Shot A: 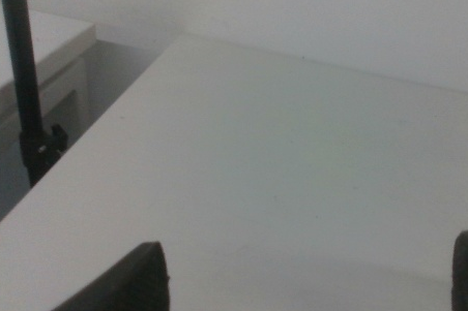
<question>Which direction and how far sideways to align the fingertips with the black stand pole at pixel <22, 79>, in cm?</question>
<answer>left: 23.0 centimeters</answer>
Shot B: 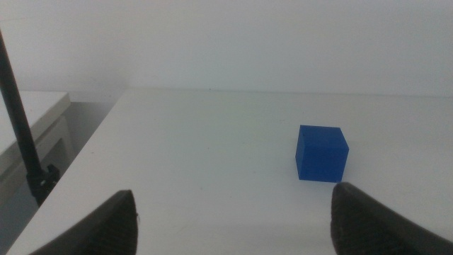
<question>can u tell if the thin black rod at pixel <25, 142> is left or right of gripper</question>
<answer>left</answer>
